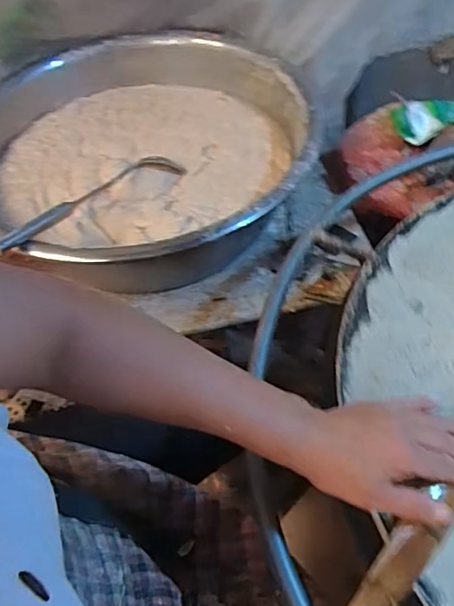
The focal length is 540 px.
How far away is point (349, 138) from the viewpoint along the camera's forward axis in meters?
1.003

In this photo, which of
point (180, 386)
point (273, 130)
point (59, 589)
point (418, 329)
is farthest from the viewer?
point (273, 130)

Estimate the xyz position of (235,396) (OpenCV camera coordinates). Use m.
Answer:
(0.007, 0.070, 0.406)

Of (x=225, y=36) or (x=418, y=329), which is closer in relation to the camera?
(x=418, y=329)

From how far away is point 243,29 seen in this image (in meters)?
1.038

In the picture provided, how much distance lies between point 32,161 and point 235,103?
1.294 ft

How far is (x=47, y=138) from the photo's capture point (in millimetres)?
1004

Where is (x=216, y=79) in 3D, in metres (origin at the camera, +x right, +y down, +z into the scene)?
(-0.020, -0.444, 1.065)

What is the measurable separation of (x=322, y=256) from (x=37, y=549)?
689 mm

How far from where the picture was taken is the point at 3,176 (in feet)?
3.069

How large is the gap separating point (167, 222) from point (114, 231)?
85mm

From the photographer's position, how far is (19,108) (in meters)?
1.061

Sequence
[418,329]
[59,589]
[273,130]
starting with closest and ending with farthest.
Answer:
[59,589] < [418,329] < [273,130]

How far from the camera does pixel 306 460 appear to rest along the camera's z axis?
404mm

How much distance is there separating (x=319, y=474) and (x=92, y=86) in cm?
94.5

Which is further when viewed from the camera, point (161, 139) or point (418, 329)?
point (161, 139)

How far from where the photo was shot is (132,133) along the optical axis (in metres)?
0.997

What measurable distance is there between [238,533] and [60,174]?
25.94 inches

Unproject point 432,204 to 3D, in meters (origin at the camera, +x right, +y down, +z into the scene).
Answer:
(0.258, -0.124, 0.666)

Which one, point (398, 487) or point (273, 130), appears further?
point (273, 130)

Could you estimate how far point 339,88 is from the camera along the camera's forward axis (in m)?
1.041

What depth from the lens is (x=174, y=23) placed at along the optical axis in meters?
1.071

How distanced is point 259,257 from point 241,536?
45.3 cm
